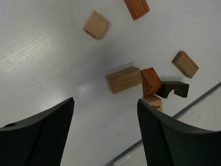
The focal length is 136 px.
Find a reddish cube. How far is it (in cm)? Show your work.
Position in the image: (150, 81)
Edge pixels: (147, 68), (154, 94)
Size in the image = sqrt((154 - 147)**2 + (94 - 68)**2) = 27 px
True size ~ 5.5 cm
Distance = focal length * true size / size in the image = 136 * 5.5 / 27 = 27.7 cm
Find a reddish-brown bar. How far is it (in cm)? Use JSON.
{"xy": [136, 7], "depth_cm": 22.9}
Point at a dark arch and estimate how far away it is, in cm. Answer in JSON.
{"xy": [172, 88], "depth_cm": 27.0}
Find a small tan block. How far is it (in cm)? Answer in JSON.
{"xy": [153, 101], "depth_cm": 26.6}
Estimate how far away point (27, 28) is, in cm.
20.7
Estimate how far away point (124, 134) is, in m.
0.300
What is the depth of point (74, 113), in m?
0.258
